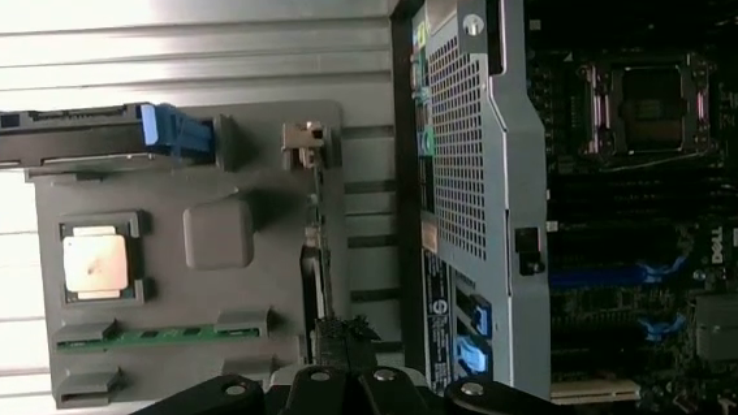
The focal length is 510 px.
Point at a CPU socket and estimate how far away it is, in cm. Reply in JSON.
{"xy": [647, 98], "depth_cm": 35.7}
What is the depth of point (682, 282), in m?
0.365
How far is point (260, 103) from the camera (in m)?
0.365
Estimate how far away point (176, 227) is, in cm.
36.3
